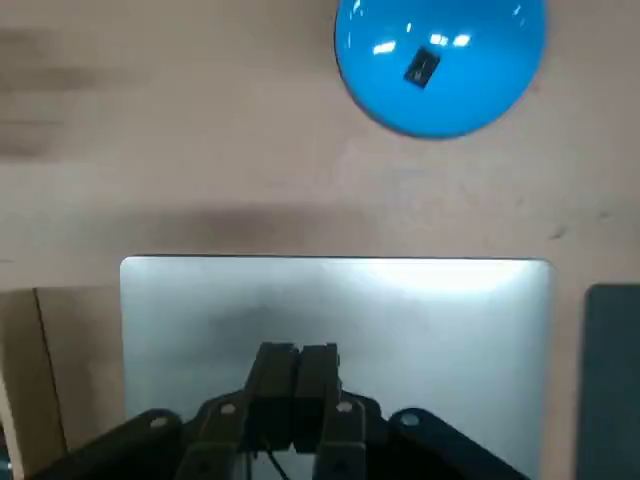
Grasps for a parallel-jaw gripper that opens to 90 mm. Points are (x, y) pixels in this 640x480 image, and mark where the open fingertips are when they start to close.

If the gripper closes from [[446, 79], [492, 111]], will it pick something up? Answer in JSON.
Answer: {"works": false, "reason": "misses"}

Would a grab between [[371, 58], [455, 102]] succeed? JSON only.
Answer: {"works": true}

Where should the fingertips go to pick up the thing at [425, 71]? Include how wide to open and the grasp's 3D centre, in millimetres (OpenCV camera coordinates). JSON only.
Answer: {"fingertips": [[391, 62], [439, 93]], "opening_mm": 38, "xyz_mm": [61, -109, 252]}

